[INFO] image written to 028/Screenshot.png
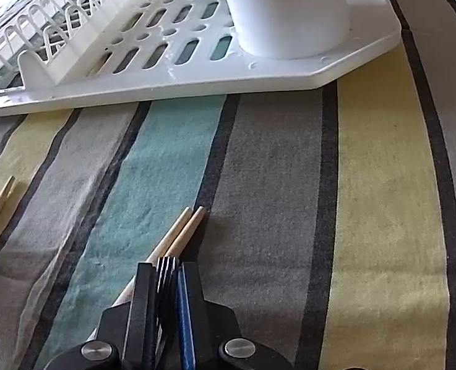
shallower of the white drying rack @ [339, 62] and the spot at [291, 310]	spot at [291, 310]
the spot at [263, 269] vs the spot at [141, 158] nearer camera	spot at [263, 269]
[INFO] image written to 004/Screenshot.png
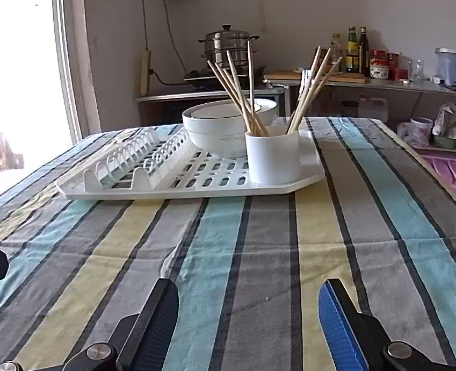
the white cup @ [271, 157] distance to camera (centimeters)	39
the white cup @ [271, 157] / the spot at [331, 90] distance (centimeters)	136
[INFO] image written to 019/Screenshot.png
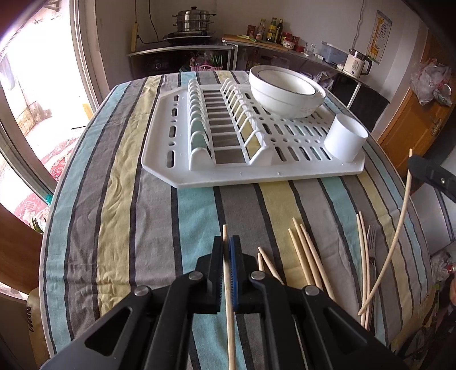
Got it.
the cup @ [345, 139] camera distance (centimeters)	22
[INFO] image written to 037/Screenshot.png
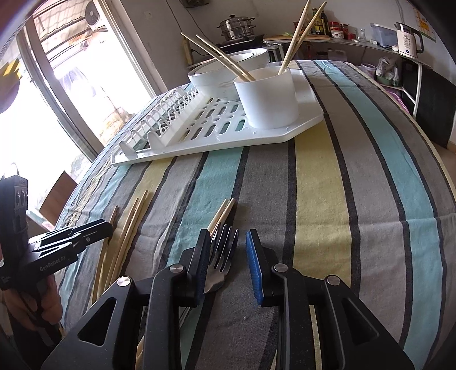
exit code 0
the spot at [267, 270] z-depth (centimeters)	7
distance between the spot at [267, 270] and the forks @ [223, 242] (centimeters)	6
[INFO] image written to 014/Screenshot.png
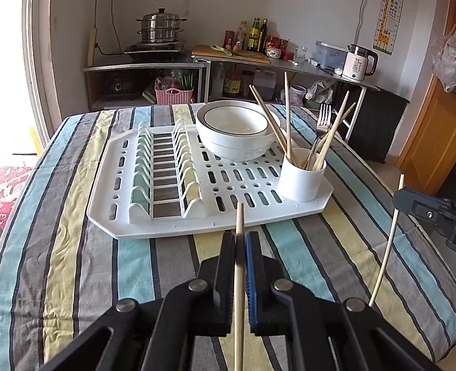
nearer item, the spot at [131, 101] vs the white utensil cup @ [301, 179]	white utensil cup @ [301, 179]
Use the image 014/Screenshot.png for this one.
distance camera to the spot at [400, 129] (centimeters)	167
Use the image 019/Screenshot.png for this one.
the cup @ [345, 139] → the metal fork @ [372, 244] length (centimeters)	17
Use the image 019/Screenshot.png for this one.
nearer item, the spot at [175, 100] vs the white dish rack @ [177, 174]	white dish rack @ [177, 174]
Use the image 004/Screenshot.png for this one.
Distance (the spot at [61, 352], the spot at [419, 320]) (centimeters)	26
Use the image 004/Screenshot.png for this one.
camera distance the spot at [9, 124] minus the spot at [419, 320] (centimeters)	261
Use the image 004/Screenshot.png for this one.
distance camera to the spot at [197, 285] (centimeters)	26
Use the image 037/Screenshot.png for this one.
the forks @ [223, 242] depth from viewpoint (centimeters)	13
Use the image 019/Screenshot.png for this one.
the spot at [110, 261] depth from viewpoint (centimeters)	15
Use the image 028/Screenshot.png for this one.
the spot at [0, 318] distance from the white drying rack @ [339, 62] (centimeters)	19
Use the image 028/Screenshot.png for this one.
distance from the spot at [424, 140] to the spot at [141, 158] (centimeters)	14
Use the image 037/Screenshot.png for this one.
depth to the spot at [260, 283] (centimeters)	7
